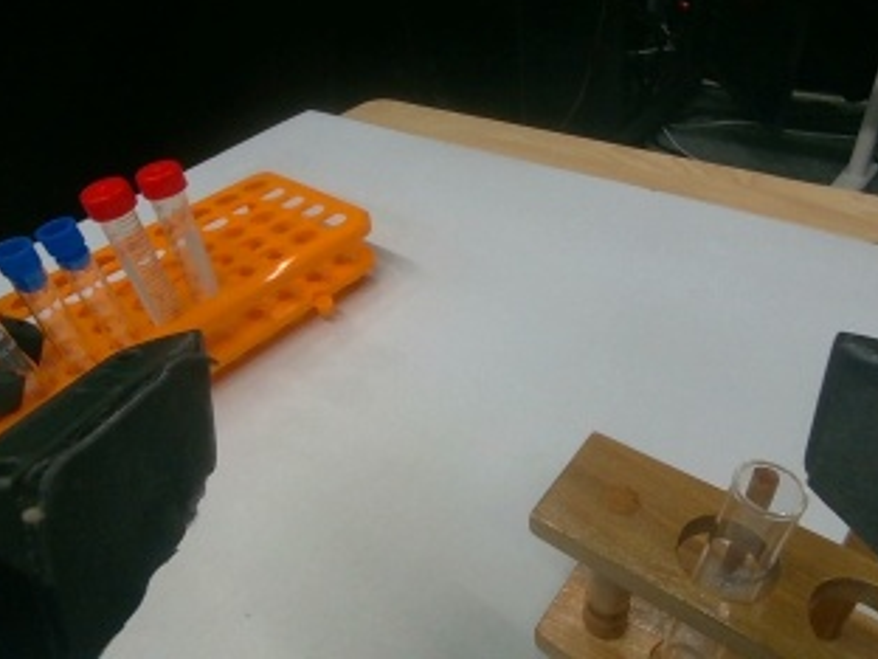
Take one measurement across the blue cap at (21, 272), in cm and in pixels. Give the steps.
Physical size ~ 2.5 cm
Opposite edges: (5, 239), (32, 292)
Size in pixels = sqrt((32 - 5)**2 + (292 - 239)**2) = 59 px
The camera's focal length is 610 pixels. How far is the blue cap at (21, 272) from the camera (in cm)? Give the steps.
Distance = focal length * physical size / size in pixels = 610 * 2.5 / 59 = 25.8 cm
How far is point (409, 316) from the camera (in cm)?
37.0
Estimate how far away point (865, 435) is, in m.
0.076
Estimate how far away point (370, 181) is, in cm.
51.6
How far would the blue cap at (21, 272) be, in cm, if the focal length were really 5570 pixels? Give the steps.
Distance = focal length * physical size / size in pixels = 5570 * 2.5 / 59 = 236.0 cm
